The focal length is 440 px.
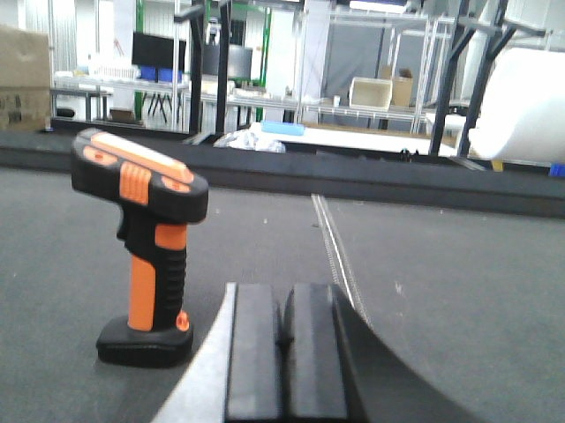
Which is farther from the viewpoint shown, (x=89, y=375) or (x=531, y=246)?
(x=531, y=246)

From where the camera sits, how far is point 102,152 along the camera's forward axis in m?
0.321

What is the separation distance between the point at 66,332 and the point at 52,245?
229 millimetres

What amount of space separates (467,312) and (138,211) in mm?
395

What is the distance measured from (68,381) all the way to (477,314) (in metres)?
0.430

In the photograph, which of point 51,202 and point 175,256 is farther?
point 51,202

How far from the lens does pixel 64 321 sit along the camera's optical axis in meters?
0.432

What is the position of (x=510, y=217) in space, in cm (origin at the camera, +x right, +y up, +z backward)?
(47.6, -4.0, -91.5)

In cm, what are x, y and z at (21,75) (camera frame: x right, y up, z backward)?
(-62.1, 29.4, -105.7)

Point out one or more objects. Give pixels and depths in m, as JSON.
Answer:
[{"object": "scanner", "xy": [146, 256], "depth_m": 0.346}]

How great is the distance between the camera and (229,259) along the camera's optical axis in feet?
1.991

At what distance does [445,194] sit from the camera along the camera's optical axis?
957 mm

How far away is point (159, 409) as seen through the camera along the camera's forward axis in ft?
1.089

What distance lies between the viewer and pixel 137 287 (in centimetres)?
35.8

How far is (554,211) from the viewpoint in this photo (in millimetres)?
963

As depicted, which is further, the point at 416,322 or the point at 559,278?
the point at 559,278

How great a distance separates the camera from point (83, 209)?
0.757 metres
